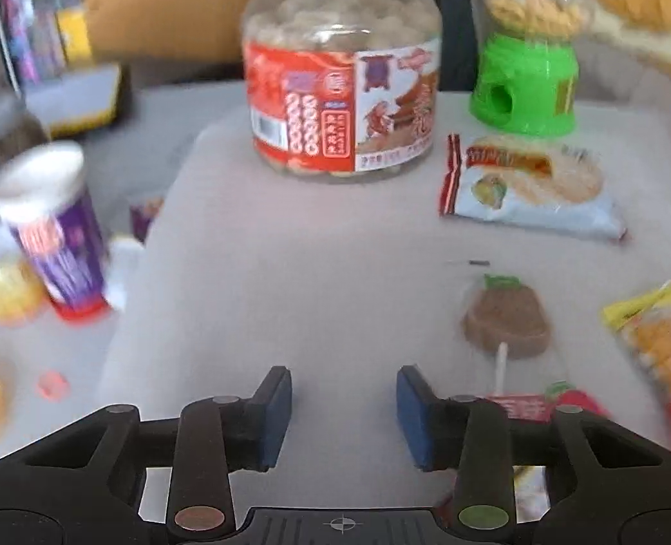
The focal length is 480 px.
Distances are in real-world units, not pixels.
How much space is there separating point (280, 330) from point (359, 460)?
6.5cm

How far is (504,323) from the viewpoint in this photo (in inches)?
7.09

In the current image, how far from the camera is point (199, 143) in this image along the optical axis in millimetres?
324

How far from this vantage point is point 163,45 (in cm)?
130.2

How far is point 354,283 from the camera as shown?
0.692 ft

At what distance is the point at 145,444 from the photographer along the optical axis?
8.4 centimetres

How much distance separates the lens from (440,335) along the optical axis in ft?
0.616

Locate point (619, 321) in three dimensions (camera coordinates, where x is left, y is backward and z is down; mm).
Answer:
(-121, -180, 22)

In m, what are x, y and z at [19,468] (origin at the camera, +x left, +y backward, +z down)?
(0.053, -0.064, 0.033)

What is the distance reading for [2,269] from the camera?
12.93 inches

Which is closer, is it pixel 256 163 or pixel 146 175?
pixel 256 163

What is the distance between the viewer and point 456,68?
1.475m

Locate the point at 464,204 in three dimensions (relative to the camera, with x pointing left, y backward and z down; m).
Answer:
(-0.065, -0.236, -0.034)

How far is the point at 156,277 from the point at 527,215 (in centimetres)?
18.5

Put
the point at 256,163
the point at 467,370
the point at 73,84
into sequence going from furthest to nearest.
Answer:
the point at 73,84 > the point at 256,163 > the point at 467,370

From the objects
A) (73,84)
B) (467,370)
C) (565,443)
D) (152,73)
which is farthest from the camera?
(152,73)

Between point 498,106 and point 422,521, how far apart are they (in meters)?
0.319

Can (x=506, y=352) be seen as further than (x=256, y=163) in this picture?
No

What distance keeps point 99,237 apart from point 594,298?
1.121 ft

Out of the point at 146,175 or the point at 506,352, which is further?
the point at 146,175

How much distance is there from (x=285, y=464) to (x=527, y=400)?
8.8cm

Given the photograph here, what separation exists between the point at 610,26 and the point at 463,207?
90.4cm

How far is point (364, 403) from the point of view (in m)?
0.166
